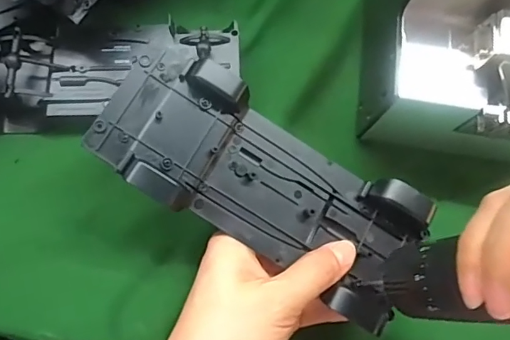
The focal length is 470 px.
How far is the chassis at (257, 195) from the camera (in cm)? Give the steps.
Edge pixels: (91, 124), (392, 310)
Physical span ≈ 19.4 cm
Span in the image = sqrt((392 - 91)^2 + (310 - 124)^2) = 354 px
Distance = focal length * physical span / span in the image = 470 * 19.4 / 354 = 25.8 cm
